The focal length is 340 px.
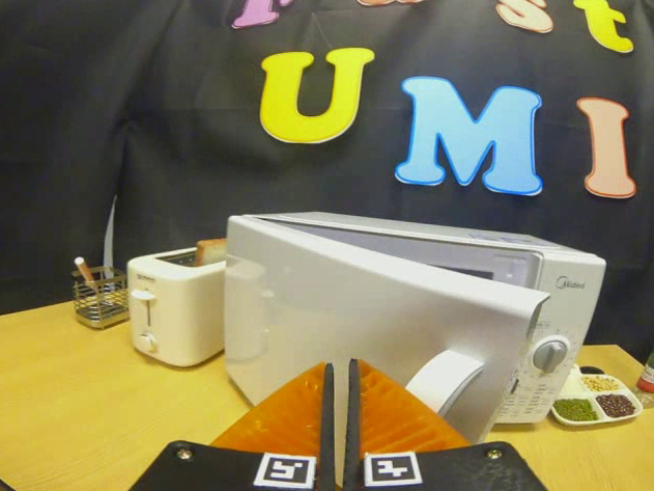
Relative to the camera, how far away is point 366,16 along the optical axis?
72.8 centimetres

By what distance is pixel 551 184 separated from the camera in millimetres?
618

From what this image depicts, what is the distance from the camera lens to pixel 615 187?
0.57 m

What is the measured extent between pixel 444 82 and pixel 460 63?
8.3 centimetres

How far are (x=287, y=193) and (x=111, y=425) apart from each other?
0.67 metres

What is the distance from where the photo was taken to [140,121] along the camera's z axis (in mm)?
883

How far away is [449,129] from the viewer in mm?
676

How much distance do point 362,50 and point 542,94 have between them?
0.47 meters

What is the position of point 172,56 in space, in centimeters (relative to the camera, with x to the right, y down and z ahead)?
(-52.4, -70.1, 87.0)

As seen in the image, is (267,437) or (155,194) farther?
(155,194)

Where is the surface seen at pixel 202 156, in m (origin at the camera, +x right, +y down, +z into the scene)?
(-0.340, -0.273, 0.849)

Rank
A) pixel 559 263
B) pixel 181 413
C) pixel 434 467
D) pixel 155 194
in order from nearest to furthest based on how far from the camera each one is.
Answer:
1. pixel 434 467
2. pixel 559 263
3. pixel 181 413
4. pixel 155 194

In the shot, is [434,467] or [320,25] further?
[320,25]

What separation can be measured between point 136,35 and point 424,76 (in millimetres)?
938

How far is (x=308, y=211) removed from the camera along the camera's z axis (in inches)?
30.80

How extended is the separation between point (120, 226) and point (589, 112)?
1.36 meters

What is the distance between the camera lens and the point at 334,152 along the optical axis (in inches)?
29.86

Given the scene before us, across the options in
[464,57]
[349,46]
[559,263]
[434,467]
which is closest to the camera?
[434,467]

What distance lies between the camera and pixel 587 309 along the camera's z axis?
0.802 ft

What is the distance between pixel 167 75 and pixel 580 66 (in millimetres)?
1221

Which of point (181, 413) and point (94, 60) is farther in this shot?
point (94, 60)

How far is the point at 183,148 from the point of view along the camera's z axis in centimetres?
86.0

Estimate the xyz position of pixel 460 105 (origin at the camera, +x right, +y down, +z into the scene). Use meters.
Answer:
(0.301, -0.363, 0.667)
